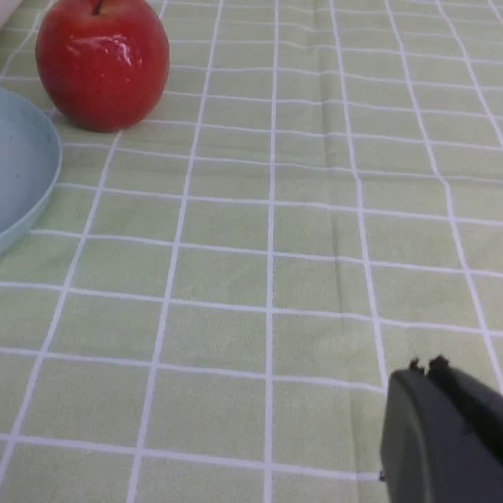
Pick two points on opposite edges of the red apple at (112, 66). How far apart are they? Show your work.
Real size ≈ 7.7 cm
Endpoints: (37, 66), (169, 66)
Apparent size = 169 - 37 = 132 px
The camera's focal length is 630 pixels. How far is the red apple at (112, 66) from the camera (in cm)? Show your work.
Depth = focal length · real size / apparent size = 630 · 7.7 / 132 = 36.8 cm
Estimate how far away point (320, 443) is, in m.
0.237
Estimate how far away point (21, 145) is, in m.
0.374
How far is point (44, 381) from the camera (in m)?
0.258
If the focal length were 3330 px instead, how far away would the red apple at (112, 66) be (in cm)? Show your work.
Depth = focal length · real size / apparent size = 3330 · 7.7 / 132 = 194.2 cm
